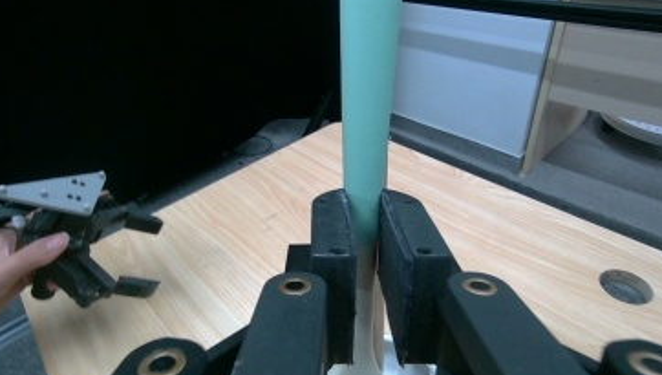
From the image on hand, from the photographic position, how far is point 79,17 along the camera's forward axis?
1.047 metres

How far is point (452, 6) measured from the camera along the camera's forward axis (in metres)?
1.215

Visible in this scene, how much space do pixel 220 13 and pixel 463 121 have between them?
108.0 centimetres

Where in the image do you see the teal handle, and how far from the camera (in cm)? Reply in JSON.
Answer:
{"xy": [368, 88], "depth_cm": 8.1}

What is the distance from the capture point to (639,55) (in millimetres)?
1240

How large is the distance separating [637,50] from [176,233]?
4.709 ft

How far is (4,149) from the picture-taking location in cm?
102.6

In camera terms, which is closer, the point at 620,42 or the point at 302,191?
the point at 302,191

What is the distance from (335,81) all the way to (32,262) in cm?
156.7

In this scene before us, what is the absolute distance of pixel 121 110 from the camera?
121.2cm

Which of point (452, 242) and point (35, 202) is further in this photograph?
point (452, 242)

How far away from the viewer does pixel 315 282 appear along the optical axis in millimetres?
70

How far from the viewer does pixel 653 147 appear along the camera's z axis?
5.720 feet

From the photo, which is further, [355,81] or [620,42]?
[620,42]

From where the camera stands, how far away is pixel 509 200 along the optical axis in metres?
0.576

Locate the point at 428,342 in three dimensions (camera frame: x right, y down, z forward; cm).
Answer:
(2.0, 3.2, 8.0)

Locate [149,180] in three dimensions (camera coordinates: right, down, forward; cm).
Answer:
(-62.9, -2.5, 136.8)

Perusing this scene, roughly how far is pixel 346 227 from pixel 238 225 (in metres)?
0.513
